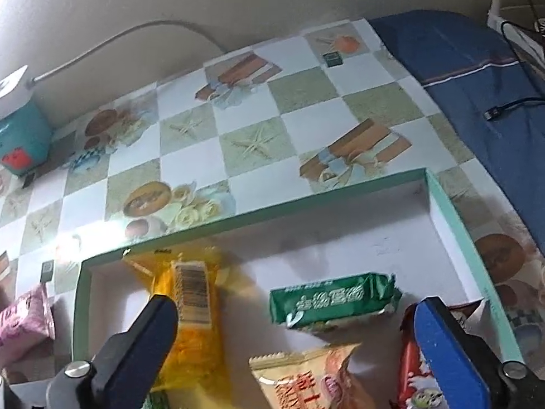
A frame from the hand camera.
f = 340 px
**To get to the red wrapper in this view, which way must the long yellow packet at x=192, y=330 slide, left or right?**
right

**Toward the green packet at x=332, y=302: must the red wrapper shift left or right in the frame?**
left

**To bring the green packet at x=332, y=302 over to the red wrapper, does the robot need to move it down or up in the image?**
down

